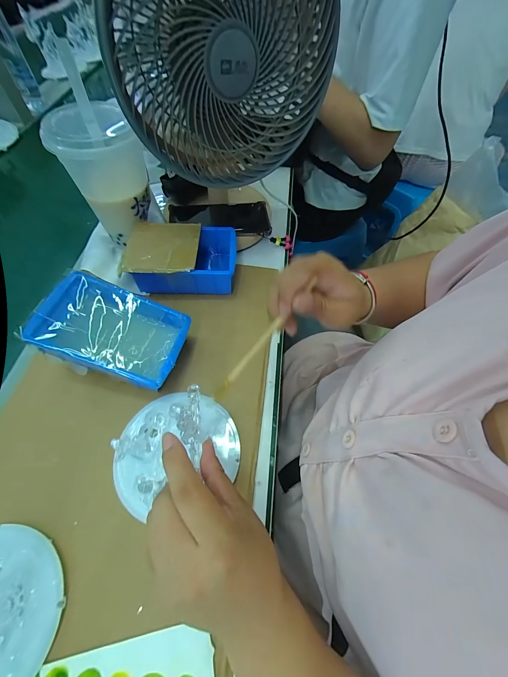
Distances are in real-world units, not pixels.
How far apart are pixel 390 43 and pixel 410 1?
0.138ft

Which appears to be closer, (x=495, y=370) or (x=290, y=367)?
(x=495, y=370)

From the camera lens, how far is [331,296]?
0.230m

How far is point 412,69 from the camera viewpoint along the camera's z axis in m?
0.421

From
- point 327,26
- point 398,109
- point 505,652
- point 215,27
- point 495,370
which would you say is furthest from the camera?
point 398,109

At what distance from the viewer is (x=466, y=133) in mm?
898

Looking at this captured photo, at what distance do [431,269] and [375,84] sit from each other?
369mm

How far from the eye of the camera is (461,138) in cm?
90.3

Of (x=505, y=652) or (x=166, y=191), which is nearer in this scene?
(x=505, y=652)

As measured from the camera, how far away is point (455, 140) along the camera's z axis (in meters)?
0.898

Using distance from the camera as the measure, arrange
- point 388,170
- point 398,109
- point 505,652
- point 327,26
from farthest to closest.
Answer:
1. point 388,170
2. point 398,109
3. point 327,26
4. point 505,652

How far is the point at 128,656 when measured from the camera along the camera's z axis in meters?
0.221

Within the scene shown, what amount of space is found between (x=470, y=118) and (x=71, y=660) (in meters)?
1.438

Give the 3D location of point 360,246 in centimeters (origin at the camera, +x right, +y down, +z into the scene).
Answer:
(37.2, -32.1, 94.8)

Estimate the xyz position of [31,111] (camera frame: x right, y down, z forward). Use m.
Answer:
(-0.579, -0.591, 0.709)

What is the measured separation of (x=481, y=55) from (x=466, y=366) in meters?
1.125

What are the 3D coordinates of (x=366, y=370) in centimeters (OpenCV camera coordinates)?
(9.9, 2.8, 24.0)

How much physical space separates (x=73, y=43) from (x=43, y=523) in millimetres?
1314

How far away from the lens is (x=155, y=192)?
0.531 metres

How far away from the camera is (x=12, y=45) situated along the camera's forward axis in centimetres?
64.1

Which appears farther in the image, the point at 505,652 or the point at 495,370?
the point at 495,370

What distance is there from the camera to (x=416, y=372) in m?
0.201

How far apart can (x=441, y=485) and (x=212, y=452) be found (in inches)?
6.07
